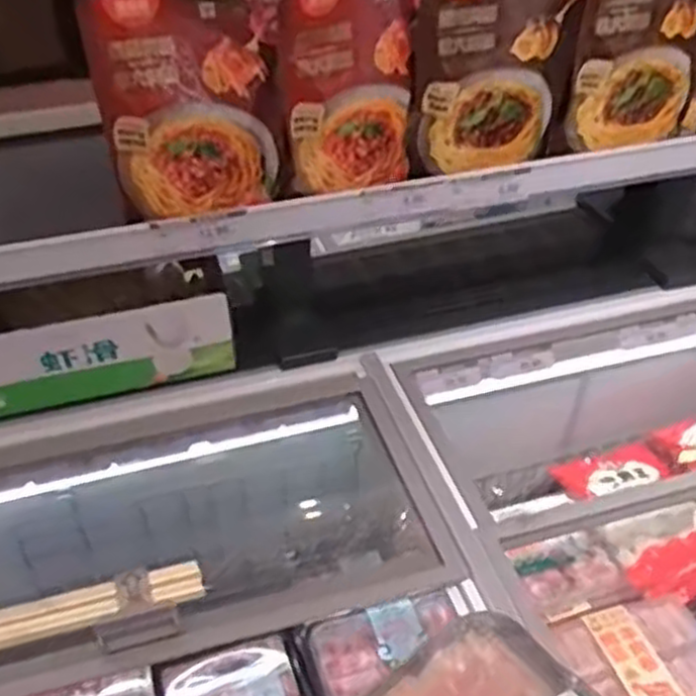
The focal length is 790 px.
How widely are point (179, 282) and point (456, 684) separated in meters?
0.793

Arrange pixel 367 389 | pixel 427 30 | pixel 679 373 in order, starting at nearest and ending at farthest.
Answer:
pixel 427 30, pixel 367 389, pixel 679 373

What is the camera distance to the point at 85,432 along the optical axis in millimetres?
974

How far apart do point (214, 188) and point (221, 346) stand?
233 millimetres

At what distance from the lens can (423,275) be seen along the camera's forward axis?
122.6 centimetres

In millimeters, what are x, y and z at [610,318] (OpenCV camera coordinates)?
(378, -40, 1167)

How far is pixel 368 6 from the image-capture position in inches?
31.81

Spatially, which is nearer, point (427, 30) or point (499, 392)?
point (427, 30)

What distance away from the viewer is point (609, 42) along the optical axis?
2.993ft

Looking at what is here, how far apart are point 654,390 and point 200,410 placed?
73.4 centimetres

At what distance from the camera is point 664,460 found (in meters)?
1.260

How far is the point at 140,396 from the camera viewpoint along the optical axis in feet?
3.271

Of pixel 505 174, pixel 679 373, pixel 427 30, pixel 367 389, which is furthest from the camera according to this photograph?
pixel 679 373

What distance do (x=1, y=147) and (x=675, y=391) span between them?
3.484 feet

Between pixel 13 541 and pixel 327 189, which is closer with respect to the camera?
pixel 327 189

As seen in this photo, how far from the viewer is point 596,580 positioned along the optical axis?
1093mm

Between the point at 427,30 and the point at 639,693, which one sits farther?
the point at 639,693

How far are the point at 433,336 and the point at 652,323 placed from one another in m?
0.328

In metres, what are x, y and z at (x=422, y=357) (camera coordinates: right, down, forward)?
(0.103, 0.014, 1.107)

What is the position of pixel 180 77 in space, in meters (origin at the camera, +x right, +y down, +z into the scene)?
(-0.160, -0.256, 0.783)

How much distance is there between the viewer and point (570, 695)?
13.53 inches

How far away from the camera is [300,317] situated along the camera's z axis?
3.732 feet

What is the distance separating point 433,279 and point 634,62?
41.2 cm
